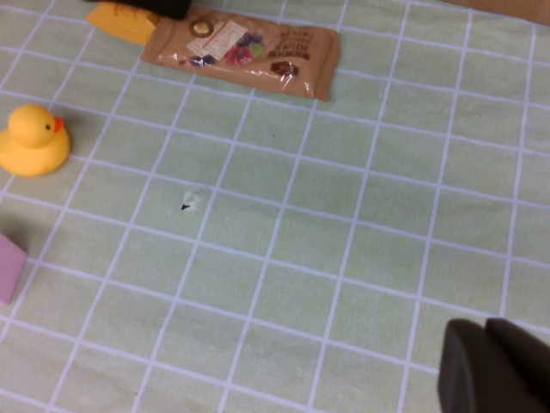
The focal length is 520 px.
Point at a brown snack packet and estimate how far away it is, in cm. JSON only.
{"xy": [264, 55], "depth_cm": 38.3}
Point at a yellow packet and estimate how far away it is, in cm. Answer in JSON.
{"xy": [129, 23], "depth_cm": 40.8}
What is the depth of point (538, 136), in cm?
35.9
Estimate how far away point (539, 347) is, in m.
0.100
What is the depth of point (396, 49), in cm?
39.8
